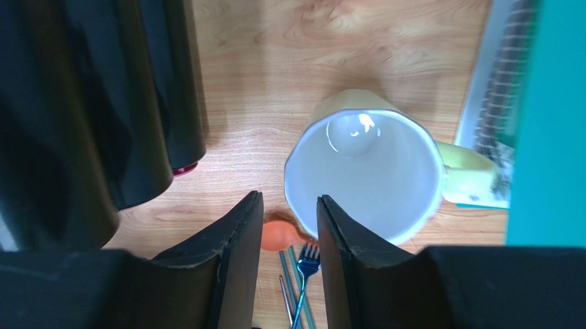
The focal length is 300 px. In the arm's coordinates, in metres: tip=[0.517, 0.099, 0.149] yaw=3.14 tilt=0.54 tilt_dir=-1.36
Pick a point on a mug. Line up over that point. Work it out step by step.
Mug: pixel (367, 158)
Spot straight below the gripper: (307, 134)
Gap right in the picture ≈ 0.051 m
Gap up in the picture ≈ -0.014 m
Picture right, in the arm's axes = (cos(yaw), sin(yaw)) = (cos(3.14), sin(3.14)) = (-1.000, 0.002)
Picture up, in the arm's axes = (-sin(yaw), cos(yaw)) = (-0.002, -1.000)
Move = gap right * picture right + gap up * picture up = 0.051 * (-1.000, 0.002) + (-0.014) * (-0.002, -1.000) = (-0.051, 0.014) m
Target = tip + move = (0.517, 0.099) + (-0.051, 0.014) = (0.466, 0.113) m
Distance to move = sqrt((-0.051)^2 + 0.014^2) = 0.053 m
Already lined up (within 0.02 m)? 0.053 >= 0.02, so no
